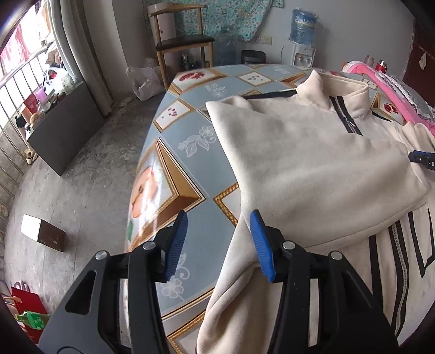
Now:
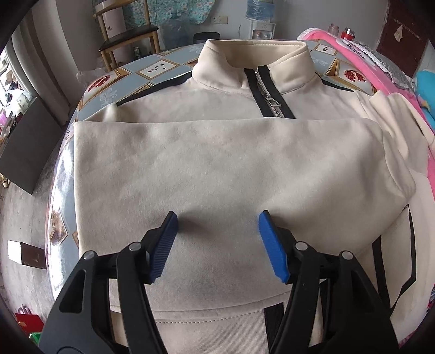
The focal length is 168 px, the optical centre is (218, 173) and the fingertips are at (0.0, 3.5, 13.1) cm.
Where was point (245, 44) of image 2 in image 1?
[327, 77]
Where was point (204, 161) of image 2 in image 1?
[327, 153]
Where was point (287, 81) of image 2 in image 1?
[354, 109]
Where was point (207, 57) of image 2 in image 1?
[313, 83]
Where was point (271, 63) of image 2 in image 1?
[345, 95]
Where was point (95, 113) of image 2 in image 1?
[225, 99]
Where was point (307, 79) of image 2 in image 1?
[365, 110]
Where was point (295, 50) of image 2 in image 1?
[361, 89]
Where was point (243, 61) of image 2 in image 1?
[328, 90]
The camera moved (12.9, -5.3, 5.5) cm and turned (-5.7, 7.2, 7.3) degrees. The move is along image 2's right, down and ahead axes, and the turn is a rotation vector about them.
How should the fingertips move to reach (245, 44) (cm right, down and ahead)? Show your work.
Match in image 1: (327, 77)
Lens distortion: too large to triangulate
Estimated depth ~ 19.8 cm
Right of the camera ~ 4.1 cm
Down from the camera ~ -19.8 cm
From the fingertips = (right, down, depth) - fingertips = (4.1, -19.8, 19.8) - (0.0, 3.5, 13.1) = (4.1, -23.3, 6.7) cm
Between the fingers? no
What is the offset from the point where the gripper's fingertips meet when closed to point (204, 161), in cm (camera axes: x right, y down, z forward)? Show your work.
Match in image 1: (327, 153)
Lens distortion: too large to triangulate
Estimated depth ~ 15.0 cm
Right of the camera = (x - centre x) * depth / focal length = (204 - 218) * 15.0 / 168 = -1.2 cm
Down from the camera = (y - centre y) * depth / focal length = (161 - 173) * 15.0 / 168 = -1.1 cm
From the fingertips = (right, down, depth) - fingertips = (-1.2, -1.1, 15.0) - (0.0, 3.5, 13.1) = (-1.2, -4.6, 1.9) cm
Between the fingers? no
